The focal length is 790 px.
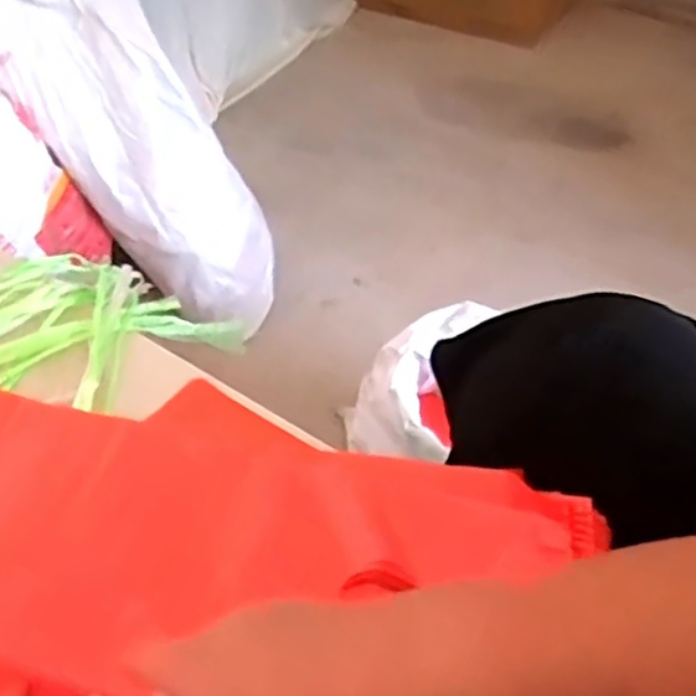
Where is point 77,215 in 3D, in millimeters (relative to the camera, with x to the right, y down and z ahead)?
(-421, -207, 1193)

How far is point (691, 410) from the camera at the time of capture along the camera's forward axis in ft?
1.862

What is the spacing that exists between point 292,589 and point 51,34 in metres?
0.920

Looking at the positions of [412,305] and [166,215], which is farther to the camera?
[412,305]

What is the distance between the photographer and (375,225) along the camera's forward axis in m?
1.572

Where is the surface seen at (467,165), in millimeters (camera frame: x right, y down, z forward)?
(245, -381, 1682)

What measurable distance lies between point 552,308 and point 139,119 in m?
0.768

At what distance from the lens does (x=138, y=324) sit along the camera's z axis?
27.42 inches

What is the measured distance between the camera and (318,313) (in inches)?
53.47

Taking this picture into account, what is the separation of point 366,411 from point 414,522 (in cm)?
42.4

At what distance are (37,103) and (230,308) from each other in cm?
42.0

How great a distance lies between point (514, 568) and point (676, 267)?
1099 millimetres

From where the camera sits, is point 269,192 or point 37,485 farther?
point 269,192

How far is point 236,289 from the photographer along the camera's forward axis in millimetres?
1256

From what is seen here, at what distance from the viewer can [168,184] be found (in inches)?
46.08

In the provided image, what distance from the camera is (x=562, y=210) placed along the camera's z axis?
5.365 ft

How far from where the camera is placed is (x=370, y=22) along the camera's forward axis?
2.103m

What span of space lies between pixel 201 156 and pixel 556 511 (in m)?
0.843

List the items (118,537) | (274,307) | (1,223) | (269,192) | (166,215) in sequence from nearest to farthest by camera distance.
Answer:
(118,537) < (1,223) < (166,215) < (274,307) < (269,192)

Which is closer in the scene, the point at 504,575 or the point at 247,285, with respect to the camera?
the point at 504,575

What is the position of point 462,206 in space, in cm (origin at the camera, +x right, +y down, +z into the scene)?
(22.5, -28.3, 160.8)

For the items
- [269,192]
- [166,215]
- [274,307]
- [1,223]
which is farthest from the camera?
[269,192]

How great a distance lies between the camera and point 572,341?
1.955 feet
